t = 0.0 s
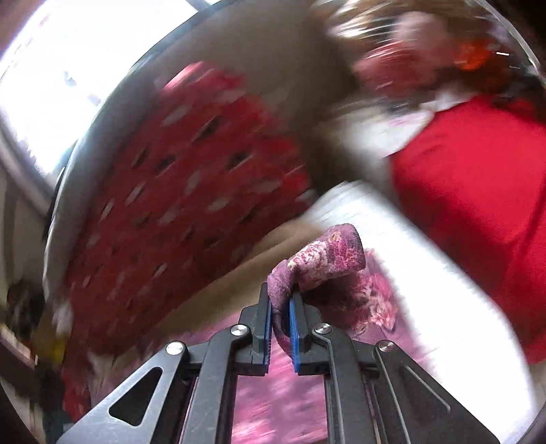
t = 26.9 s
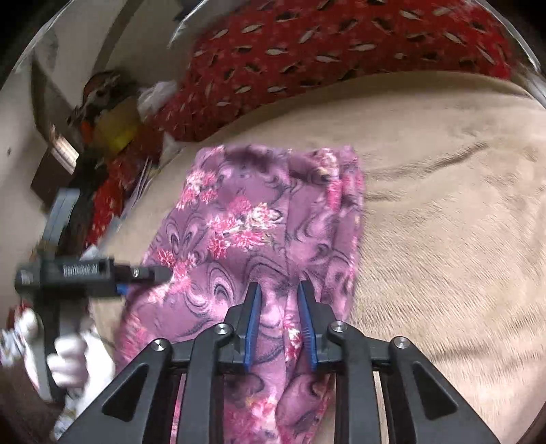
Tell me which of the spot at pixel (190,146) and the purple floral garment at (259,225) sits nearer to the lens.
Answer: purple floral garment at (259,225)
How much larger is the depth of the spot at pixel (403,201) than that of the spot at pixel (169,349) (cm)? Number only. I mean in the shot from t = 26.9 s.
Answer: 6.9
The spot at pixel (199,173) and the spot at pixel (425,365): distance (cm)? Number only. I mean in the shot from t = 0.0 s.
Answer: 39.9
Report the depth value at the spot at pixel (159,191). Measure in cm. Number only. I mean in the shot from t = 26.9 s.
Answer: 47.6
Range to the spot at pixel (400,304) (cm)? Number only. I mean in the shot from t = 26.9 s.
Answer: 9.7
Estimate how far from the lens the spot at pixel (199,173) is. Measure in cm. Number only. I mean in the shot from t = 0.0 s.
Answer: 33.0
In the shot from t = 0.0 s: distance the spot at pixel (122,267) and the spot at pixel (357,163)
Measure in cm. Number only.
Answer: 56.7
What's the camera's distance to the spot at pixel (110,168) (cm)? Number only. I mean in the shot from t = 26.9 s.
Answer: 79.8
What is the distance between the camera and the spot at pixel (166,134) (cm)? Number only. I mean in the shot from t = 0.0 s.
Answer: 28.2
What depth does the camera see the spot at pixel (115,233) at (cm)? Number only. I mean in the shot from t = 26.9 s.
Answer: 56.1
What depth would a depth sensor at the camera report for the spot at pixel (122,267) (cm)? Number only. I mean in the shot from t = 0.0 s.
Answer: 38.6
